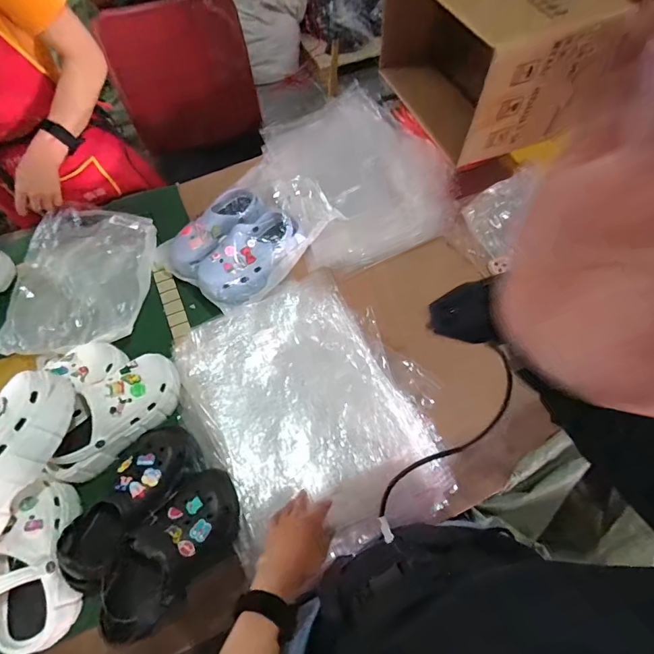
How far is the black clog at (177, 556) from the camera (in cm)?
59.4
